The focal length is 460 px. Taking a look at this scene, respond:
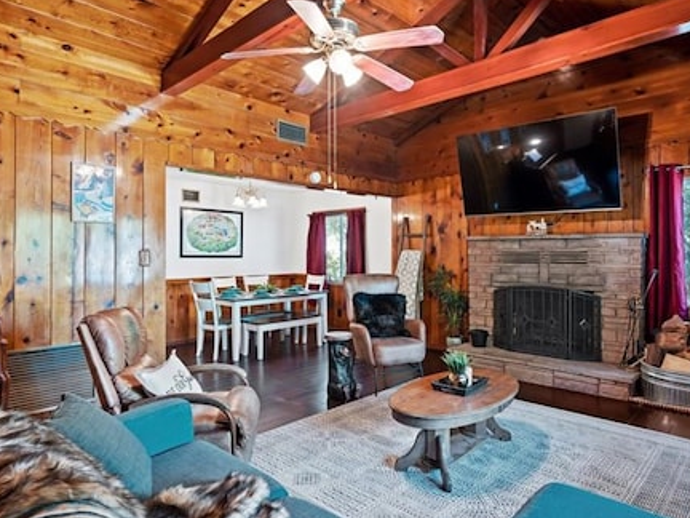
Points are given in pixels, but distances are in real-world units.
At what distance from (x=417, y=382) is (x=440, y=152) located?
377cm

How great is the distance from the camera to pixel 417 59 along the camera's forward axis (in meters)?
4.99

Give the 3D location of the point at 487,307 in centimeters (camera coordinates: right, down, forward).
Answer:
(169, 57, 544)

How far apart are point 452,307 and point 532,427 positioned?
2550 mm

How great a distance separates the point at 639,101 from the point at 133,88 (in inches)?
188

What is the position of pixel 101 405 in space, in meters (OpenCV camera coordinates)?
(-1.38, 0.83, 2.65)

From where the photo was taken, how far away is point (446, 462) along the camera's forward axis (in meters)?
2.58

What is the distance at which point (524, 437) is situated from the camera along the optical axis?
10.6 feet

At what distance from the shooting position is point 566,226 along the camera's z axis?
501 cm

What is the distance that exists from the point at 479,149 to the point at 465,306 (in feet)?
6.44

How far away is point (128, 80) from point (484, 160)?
3647 mm

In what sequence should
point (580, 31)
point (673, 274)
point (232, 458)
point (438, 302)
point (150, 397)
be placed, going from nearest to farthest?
point (232, 458) → point (150, 397) → point (580, 31) → point (673, 274) → point (438, 302)

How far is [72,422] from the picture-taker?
1.57 m

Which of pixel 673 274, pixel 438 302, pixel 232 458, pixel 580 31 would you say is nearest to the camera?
pixel 232 458

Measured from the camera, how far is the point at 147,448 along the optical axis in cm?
198

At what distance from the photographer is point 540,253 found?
501 cm

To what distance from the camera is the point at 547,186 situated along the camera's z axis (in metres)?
4.73

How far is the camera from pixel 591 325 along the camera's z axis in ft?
15.3

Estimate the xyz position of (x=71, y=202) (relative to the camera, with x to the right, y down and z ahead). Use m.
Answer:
(-2.18, -0.45, 3.67)

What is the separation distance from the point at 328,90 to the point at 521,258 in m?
2.85

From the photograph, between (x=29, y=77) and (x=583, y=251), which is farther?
(x=583, y=251)

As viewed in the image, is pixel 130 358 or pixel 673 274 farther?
pixel 673 274
